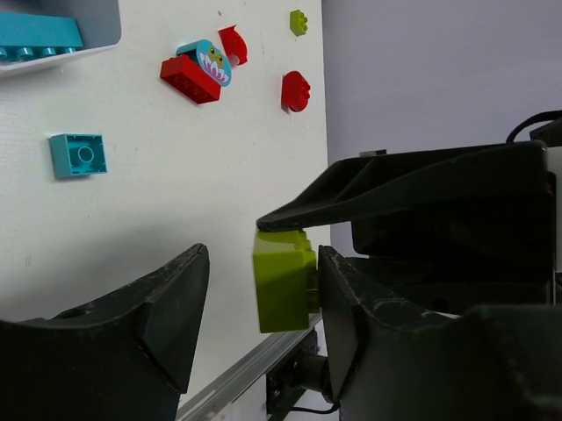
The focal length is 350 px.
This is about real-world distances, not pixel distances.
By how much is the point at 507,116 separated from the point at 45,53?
0.77 m

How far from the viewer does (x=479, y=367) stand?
1.38 inches

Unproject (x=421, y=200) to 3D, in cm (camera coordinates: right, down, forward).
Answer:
(6.6, -0.6, 15.4)

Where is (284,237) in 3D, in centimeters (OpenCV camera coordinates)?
(0.4, 1.0, 14.8)

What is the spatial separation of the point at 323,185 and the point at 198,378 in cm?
33.6

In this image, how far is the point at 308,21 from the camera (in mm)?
707

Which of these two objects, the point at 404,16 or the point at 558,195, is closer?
the point at 558,195

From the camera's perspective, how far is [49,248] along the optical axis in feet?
0.88

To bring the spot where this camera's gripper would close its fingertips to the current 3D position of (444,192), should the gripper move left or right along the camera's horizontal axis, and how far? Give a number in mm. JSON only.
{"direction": "right", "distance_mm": 81}

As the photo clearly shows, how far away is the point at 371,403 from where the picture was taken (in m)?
0.07

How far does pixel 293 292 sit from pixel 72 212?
0.24 metres

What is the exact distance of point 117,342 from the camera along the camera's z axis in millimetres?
64

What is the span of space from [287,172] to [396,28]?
17.30 inches

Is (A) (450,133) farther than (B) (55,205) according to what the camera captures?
Yes

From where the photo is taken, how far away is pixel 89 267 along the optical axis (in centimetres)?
29.7

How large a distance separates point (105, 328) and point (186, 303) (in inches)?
1.99

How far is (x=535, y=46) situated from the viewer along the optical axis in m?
0.65

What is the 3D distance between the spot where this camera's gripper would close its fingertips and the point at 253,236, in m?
0.38

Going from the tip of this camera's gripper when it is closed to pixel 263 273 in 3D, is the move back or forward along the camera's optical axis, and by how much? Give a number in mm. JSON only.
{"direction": "back", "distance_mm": 23}

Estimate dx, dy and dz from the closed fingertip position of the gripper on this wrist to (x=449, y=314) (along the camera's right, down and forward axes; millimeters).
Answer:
(89, 31, 14)

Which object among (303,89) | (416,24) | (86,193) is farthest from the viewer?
(416,24)

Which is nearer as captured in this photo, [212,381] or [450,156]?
[450,156]

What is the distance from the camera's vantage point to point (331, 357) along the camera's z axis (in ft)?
0.35

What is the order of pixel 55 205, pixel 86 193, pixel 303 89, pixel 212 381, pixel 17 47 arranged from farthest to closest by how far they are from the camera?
1. pixel 303 89
2. pixel 212 381
3. pixel 86 193
4. pixel 55 205
5. pixel 17 47

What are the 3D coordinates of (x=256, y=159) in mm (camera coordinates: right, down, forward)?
(-27, -85, 536)

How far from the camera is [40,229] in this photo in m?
0.26

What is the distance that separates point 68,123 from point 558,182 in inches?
12.83
